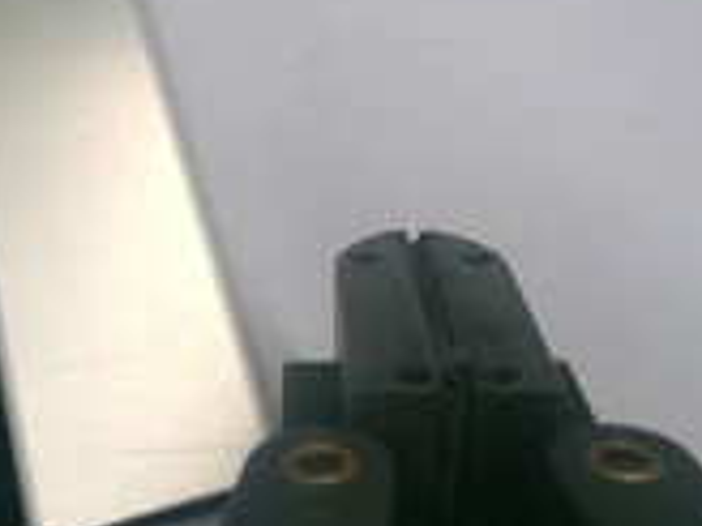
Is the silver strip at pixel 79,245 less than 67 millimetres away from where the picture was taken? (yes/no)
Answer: No
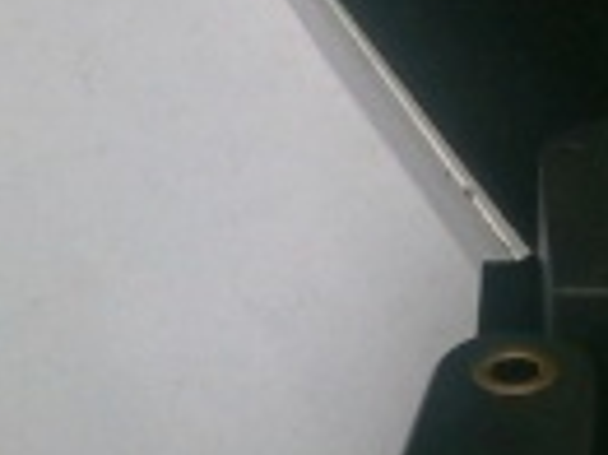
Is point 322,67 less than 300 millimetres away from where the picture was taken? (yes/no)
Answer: Yes
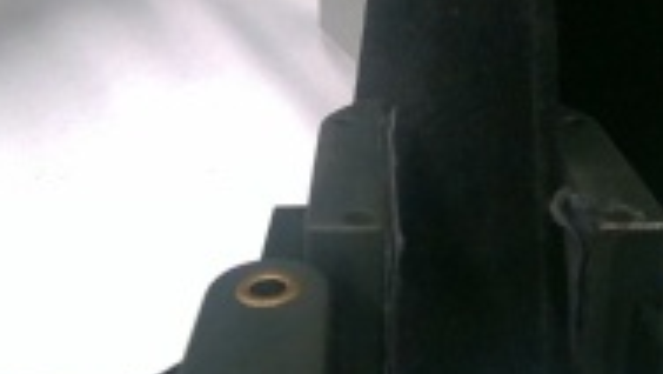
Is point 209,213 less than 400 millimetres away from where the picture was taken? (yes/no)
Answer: Yes
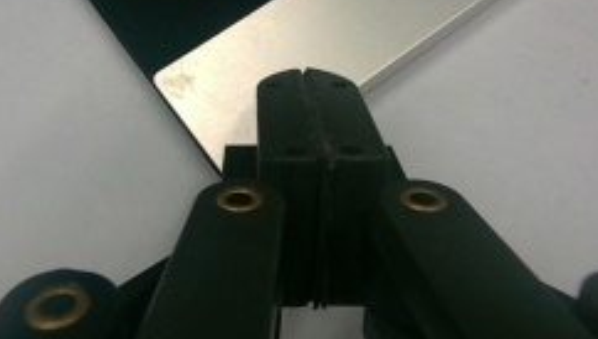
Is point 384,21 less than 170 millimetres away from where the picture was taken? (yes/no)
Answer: Yes
